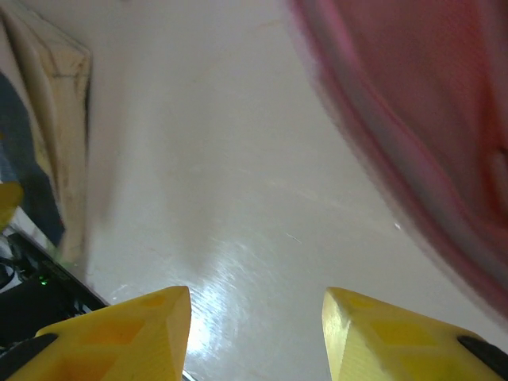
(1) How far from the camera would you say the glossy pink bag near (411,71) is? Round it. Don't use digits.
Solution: four inches
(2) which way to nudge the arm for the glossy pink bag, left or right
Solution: right
